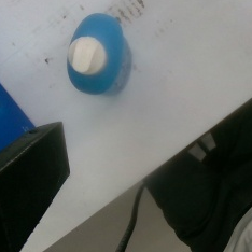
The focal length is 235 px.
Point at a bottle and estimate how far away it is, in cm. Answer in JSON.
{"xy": [99, 55], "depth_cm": 20.6}
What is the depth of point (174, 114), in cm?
40.8
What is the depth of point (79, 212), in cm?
42.3
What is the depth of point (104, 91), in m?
0.244
